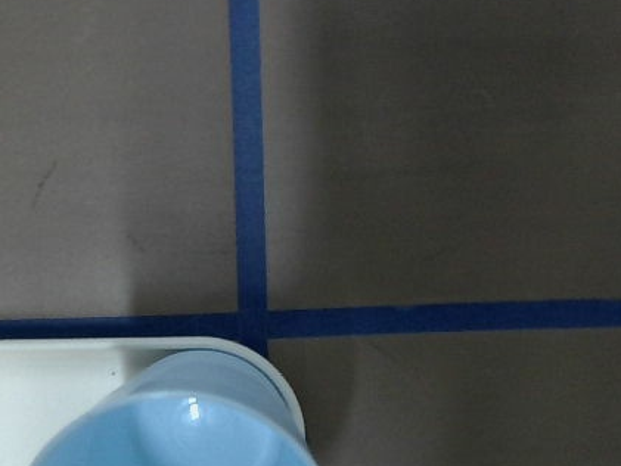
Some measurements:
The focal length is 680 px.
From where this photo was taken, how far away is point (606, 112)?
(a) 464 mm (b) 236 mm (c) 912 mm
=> (b)
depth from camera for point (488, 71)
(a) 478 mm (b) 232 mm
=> (b)
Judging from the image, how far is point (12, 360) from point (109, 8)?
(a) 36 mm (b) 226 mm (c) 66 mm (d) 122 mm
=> (d)
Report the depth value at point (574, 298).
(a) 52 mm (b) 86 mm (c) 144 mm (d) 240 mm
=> (d)
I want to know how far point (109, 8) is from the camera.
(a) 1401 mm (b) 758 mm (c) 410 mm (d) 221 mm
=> (d)
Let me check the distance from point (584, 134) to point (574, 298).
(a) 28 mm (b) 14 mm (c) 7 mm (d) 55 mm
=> (d)
